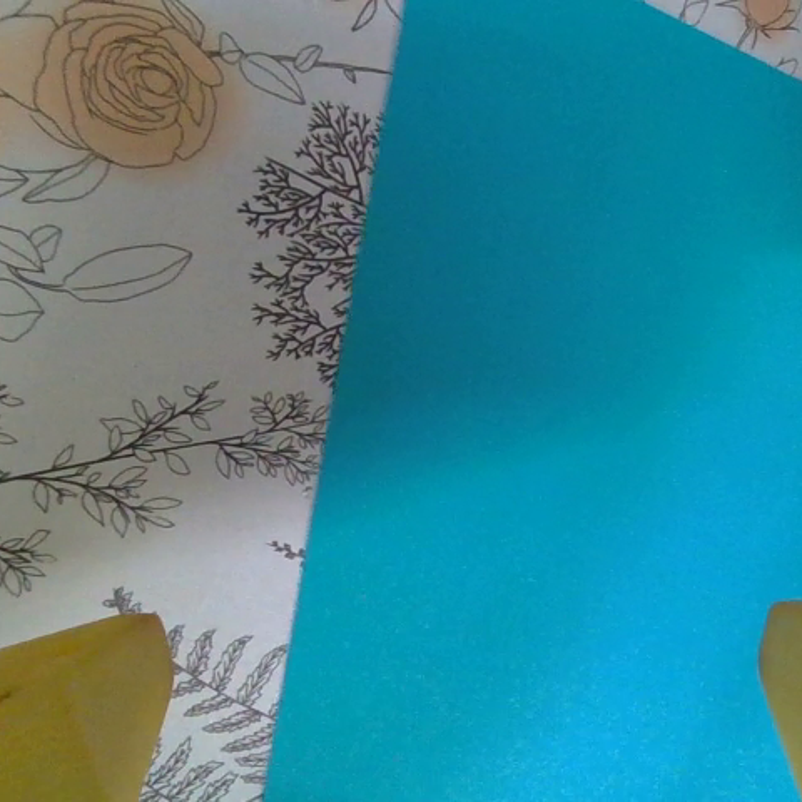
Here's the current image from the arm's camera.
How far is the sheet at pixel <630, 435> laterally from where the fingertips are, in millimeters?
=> I'd say 40 mm to the right.
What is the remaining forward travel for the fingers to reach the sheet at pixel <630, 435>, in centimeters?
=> Close to 6.5 cm.
